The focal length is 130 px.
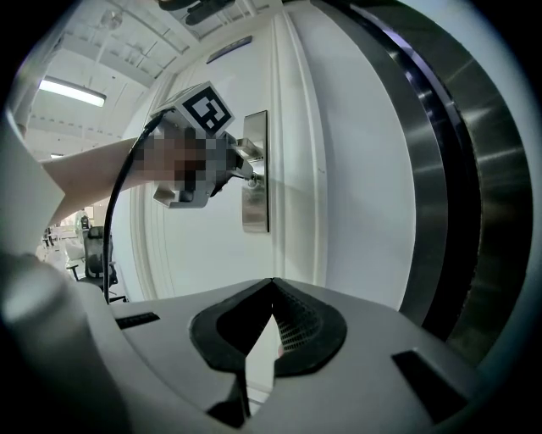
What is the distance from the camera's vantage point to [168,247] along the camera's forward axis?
464mm

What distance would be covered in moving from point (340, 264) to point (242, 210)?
0.246 m

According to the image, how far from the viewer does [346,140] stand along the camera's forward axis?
207mm

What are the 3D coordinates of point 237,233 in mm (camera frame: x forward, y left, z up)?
(327, 88, -48)

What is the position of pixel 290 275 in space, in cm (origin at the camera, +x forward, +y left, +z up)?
(23.8, -3.7, -12.1)

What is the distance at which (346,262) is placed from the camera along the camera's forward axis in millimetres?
212

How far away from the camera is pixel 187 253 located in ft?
1.345

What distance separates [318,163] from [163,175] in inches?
9.04

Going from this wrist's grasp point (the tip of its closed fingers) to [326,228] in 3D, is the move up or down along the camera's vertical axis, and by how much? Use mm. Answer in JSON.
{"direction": "up", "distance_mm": 31}

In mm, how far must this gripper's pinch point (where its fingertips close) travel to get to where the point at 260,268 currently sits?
214

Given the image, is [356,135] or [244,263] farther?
[244,263]

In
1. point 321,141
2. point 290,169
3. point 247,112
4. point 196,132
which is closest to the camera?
point 196,132

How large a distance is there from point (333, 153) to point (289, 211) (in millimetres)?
142

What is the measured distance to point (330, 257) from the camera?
0.223 meters

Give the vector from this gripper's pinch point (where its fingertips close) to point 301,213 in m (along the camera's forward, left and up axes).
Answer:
(0.117, -0.061, 0.056)

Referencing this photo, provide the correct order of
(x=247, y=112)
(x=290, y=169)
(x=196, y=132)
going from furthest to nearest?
(x=247, y=112) > (x=290, y=169) > (x=196, y=132)

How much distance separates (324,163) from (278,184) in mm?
97

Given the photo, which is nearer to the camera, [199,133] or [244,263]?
[199,133]

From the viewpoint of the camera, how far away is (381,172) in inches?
7.37

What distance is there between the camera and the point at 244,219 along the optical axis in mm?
313

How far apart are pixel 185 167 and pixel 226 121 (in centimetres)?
7.9

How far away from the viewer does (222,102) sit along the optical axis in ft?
0.415

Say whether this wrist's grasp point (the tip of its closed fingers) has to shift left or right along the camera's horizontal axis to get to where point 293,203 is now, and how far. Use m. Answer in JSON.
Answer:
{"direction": "right", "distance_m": 0.048}

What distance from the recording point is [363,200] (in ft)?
0.659

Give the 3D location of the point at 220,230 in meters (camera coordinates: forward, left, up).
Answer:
(0.348, 0.144, -0.045)

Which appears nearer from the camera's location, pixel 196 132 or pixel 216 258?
pixel 196 132

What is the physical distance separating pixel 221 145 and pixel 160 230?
0.592m
